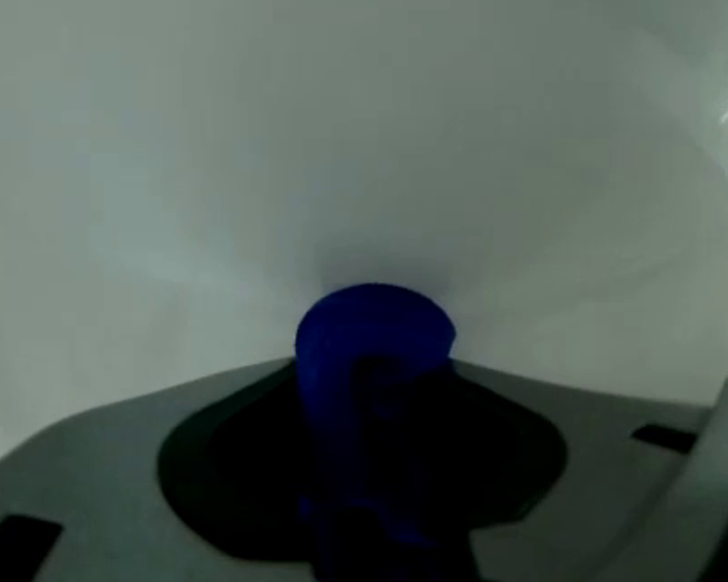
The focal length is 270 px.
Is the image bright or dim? The image is dim, with the lower part falling into deep shadow.
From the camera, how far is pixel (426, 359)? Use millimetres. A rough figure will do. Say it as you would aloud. Ninety-four millimetres.
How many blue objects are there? There is one blue object.
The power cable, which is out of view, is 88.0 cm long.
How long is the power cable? 88.0 cm
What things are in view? A dark blue rounded object, a pale surface, and grey and black parts
